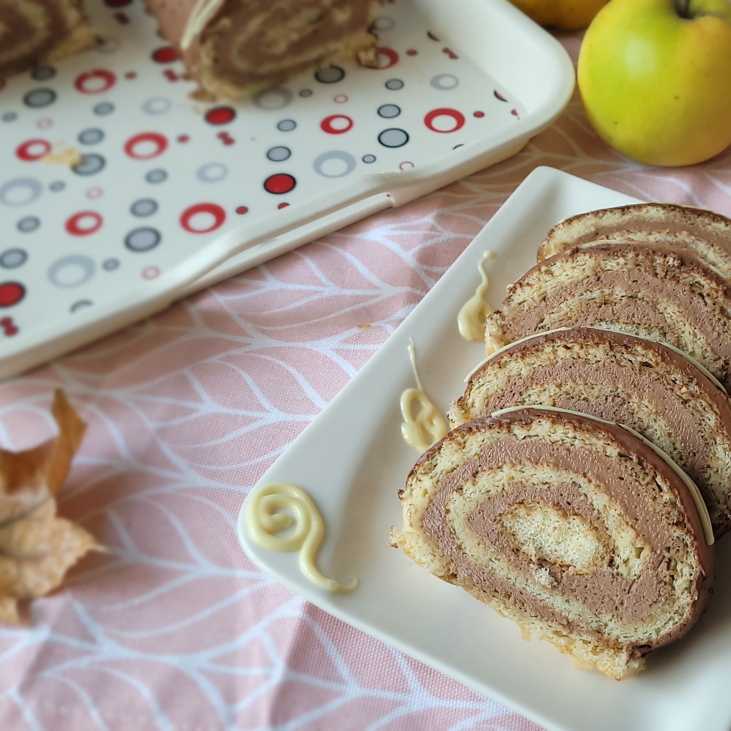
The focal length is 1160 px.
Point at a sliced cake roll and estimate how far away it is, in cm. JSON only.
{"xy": [562, 532], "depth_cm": 34.8}
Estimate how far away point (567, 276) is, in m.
0.40
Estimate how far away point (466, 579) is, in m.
0.36
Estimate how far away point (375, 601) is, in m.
0.36
